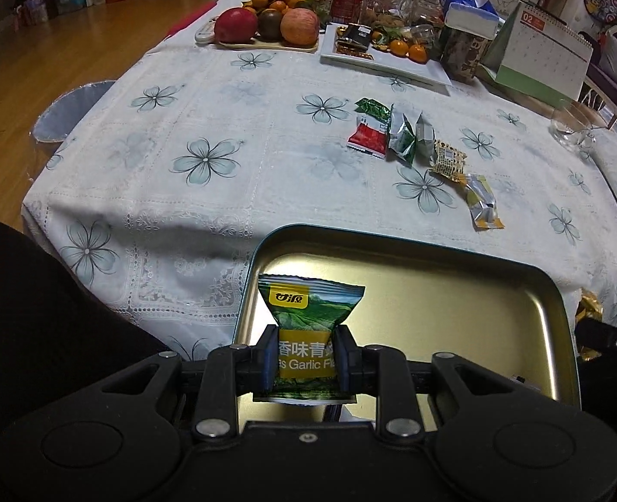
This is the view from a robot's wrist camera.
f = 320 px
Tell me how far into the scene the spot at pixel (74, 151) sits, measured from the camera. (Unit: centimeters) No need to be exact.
33 centimeters.
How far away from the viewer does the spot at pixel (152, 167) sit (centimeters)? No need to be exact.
That's 33 centimeters.
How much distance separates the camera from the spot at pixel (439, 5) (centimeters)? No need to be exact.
Depth: 57 centimeters.
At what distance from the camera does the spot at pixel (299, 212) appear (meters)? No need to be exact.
Maybe 0.32 meters.
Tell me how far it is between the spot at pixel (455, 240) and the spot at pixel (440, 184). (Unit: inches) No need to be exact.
Estimated: 3 inches.
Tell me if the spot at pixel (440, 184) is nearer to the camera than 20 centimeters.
No.
